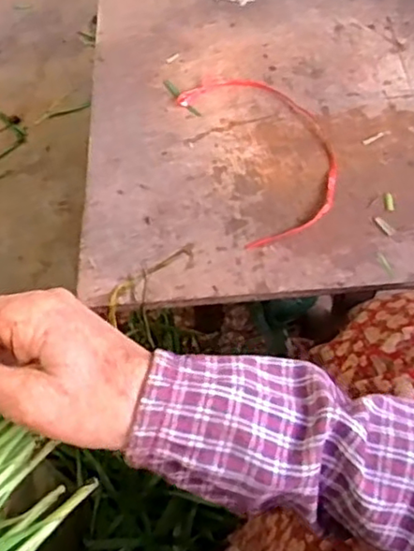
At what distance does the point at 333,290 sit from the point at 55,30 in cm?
90.0

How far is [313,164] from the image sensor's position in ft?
1.800

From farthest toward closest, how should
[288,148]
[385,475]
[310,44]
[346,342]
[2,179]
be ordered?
[2,179] → [310,44] → [288,148] → [346,342] → [385,475]

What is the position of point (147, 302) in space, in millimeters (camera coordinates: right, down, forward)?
(-46, 20, 498)

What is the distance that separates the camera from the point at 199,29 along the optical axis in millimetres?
639

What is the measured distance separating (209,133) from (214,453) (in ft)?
1.157

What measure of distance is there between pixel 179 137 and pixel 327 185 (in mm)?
145

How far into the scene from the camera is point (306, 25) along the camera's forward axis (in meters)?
0.634

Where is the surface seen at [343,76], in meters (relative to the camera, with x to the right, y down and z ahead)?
(0.136, -0.198, 0.595)

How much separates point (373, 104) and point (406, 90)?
0.040 meters

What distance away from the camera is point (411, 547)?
304 mm

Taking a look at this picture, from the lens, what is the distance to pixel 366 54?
0.609m

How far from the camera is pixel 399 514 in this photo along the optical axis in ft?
0.988

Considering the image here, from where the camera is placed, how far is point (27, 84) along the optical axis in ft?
3.571

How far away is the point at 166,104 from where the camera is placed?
1.946 ft

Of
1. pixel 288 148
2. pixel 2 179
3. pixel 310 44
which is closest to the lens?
pixel 288 148

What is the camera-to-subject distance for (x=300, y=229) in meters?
0.520

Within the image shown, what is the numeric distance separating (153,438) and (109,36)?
491 millimetres

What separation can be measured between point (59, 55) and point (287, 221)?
776 millimetres

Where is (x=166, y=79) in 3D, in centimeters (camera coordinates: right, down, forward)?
(-4.1, -19.7, 60.7)

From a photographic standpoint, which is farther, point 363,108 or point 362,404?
point 363,108

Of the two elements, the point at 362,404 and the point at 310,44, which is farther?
the point at 310,44

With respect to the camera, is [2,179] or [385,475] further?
[2,179]
